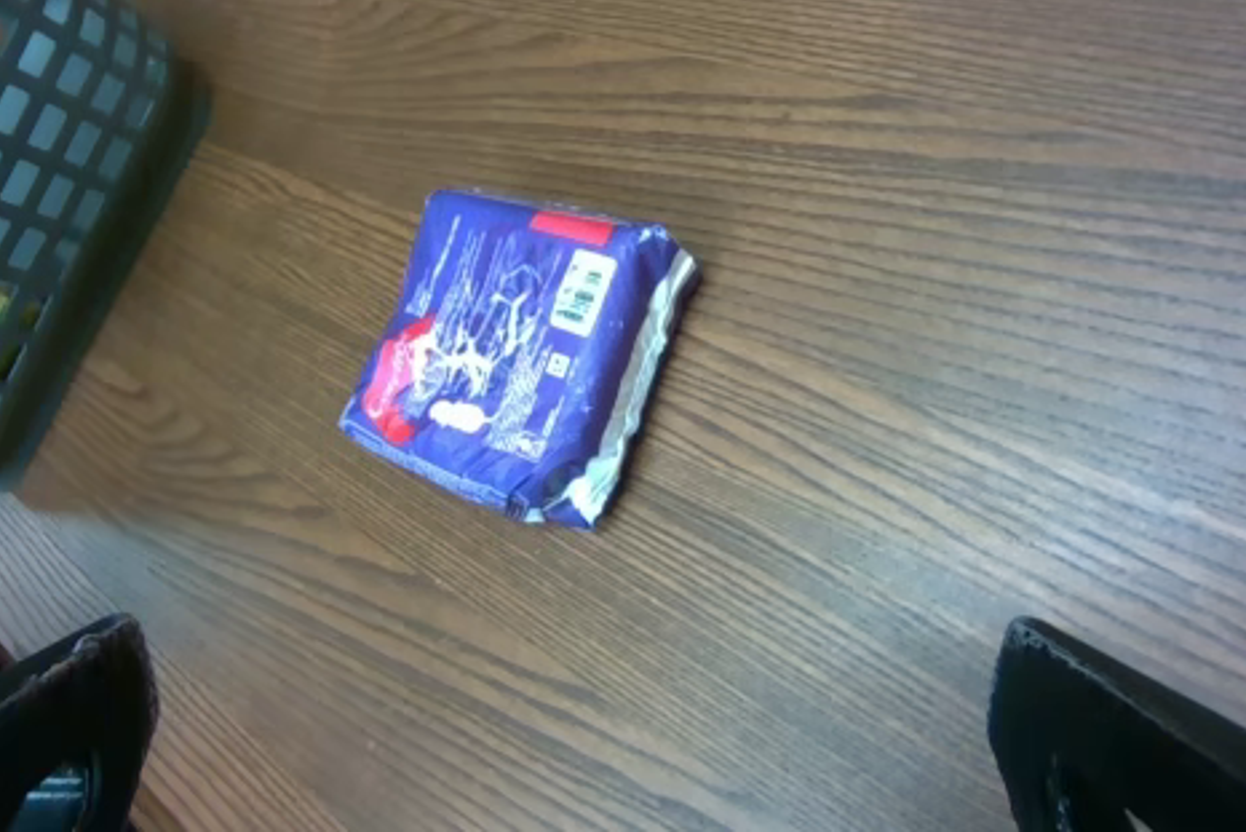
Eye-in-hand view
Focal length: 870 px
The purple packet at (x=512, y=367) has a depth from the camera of 36cm.
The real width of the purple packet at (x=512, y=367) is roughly 12cm.
